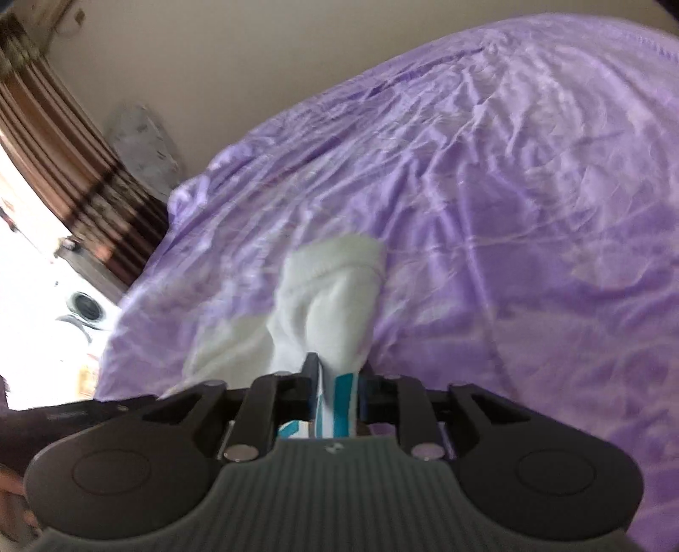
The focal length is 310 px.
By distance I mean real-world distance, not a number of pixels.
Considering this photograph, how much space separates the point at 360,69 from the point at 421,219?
1.497m

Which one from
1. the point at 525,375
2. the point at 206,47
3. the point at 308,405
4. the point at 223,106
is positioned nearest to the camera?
the point at 308,405

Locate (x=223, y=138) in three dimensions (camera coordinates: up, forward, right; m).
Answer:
(0.883, 1.692, -0.666)

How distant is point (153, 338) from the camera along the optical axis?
0.471 meters

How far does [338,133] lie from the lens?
623 mm

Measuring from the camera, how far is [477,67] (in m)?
0.523

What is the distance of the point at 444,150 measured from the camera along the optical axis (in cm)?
37.6

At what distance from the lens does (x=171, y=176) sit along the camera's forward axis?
68.39 inches

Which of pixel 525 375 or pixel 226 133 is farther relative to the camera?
pixel 226 133

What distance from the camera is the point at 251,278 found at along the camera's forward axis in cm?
42.3

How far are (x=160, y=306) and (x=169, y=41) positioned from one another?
1691mm

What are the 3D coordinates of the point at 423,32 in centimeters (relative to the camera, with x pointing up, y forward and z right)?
(129.8, 120.6, 45.5)

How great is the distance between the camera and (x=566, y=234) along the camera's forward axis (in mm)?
229

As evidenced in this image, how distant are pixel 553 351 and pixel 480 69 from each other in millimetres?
619

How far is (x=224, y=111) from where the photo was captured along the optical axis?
157.4cm

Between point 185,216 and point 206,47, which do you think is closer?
point 185,216

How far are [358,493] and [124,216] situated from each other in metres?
1.868

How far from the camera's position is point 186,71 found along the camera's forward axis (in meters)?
1.365

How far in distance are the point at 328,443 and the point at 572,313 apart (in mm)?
230

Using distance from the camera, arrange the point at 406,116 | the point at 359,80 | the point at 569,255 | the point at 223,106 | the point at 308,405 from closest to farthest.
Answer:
the point at 308,405 → the point at 569,255 → the point at 406,116 → the point at 359,80 → the point at 223,106

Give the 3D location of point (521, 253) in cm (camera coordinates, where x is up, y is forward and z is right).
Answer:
(2.9, 24.9, 16.6)

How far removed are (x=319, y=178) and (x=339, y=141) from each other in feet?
0.494

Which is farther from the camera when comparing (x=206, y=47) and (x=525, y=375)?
(x=206, y=47)
